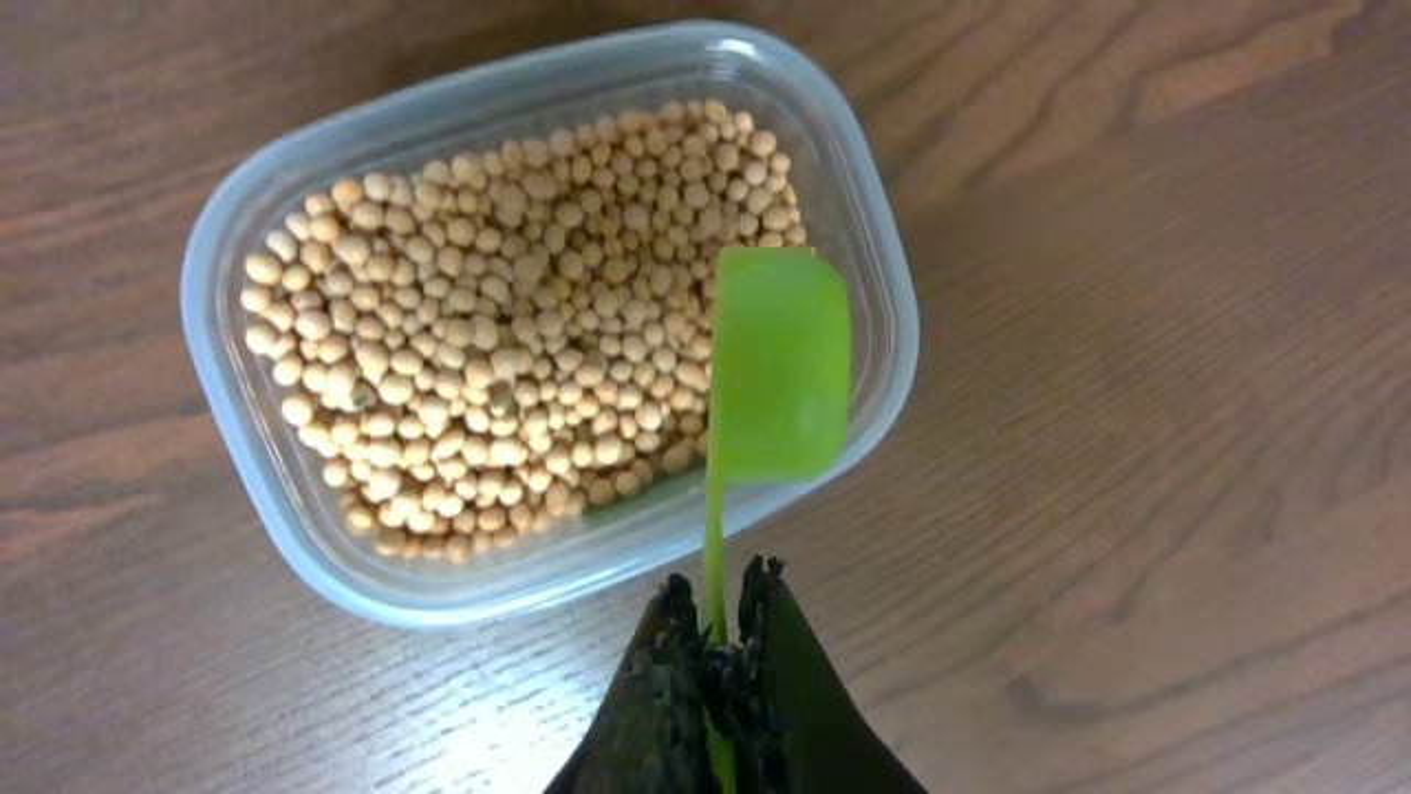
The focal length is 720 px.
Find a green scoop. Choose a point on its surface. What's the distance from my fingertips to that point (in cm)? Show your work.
Where the fingertips would meet: pixel (697, 656), depth ≈ 9.5 cm
Green scoop: pixel (777, 362), depth ≈ 11.1 cm
Ahead = object depth − fingertip depth = 11.1 − 9.5 = 1.6 cm
Right of the fingertips ≈ 1.2 cm
Down from the fingertips ≈ -4.0 cm
Total distance = √(ahead² + right² + down²) = √(1.6² + 1.2² + (-4.0)²) = 4.5 cm
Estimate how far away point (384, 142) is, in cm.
15.8
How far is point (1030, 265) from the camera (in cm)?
26.9
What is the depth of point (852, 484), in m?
0.256
